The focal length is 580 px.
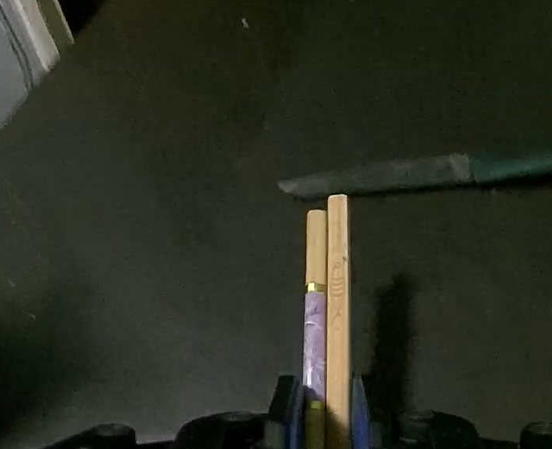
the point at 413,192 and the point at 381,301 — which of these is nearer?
the point at 381,301

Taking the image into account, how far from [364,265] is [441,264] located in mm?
34

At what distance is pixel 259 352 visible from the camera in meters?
0.23

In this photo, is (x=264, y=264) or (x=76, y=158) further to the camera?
(x=76, y=158)

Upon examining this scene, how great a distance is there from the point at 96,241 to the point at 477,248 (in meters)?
0.19

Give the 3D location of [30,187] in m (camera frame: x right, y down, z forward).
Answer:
(-0.156, -0.025, 0.347)

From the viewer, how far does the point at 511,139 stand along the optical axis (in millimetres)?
286

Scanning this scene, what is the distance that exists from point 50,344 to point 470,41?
310 millimetres

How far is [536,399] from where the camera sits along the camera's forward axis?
191mm

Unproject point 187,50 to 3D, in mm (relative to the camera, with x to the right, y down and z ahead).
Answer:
(-68, -130, 421)

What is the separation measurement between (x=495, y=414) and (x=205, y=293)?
0.13 meters

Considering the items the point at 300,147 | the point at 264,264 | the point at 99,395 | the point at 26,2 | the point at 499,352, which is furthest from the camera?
the point at 26,2

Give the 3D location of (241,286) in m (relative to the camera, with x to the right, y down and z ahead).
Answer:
(-0.015, 0.027, 0.257)

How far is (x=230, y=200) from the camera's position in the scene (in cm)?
29.7

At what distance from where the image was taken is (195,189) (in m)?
0.31

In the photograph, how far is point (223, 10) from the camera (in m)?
0.46

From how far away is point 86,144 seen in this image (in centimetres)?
36.4

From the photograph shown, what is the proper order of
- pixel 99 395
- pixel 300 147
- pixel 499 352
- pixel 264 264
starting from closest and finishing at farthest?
pixel 499 352
pixel 99 395
pixel 264 264
pixel 300 147

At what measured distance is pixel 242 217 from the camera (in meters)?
0.29

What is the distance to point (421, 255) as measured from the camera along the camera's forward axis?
0.25 meters

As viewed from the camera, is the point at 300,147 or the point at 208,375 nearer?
the point at 208,375

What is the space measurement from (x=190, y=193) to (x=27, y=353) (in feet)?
0.39

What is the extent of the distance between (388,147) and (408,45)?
0.350ft
